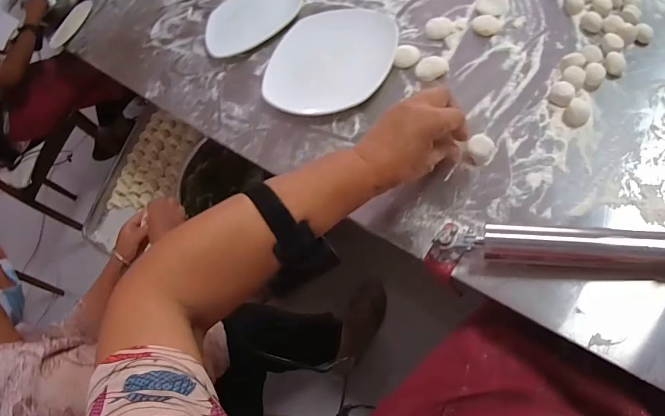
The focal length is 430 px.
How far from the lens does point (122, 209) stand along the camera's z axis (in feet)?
3.367

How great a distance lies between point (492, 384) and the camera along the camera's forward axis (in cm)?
38.4

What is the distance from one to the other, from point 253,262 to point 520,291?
0.801ft

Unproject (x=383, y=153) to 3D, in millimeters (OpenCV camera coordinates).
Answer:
(43, -47, 368)

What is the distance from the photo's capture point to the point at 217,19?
26.17 inches

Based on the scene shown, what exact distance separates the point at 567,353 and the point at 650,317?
0.313 ft

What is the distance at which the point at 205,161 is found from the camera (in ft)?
3.033

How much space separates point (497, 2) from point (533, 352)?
1.473 ft

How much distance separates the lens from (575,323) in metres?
0.341

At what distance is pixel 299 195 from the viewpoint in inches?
13.55

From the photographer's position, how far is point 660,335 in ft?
0.999

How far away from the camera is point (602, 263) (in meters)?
0.333

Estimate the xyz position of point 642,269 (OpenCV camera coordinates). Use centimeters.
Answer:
(28.7, 5.6, 32.1)

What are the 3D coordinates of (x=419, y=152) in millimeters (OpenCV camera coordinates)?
(77, -50, 379)

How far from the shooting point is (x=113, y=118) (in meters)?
1.426
